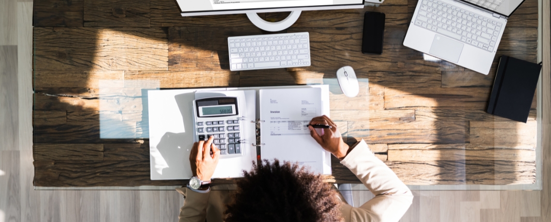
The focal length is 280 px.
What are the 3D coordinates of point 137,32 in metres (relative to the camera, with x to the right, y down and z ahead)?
(-0.56, -0.32, 1.13)

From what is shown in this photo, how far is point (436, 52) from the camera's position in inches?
43.4

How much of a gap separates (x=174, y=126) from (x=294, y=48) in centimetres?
57

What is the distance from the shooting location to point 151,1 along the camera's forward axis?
3.70 ft

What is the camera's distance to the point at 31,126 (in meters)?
1.62

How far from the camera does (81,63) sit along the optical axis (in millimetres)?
1140

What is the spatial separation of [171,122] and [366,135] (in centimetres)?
78

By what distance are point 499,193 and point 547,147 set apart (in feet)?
1.13

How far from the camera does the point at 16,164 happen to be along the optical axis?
1.60 metres

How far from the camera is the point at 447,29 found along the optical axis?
43.1 inches

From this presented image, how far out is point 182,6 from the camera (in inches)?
39.8

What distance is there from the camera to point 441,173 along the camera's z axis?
112 cm

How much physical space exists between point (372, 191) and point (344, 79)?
0.46 meters

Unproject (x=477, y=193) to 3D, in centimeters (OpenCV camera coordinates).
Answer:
(110, 45, 151)

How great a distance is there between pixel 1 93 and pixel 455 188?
2596 millimetres

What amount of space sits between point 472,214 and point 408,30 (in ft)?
3.64

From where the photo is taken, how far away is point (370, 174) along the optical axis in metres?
1.07

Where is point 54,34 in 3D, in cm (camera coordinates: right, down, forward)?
(-90, -31, 113)
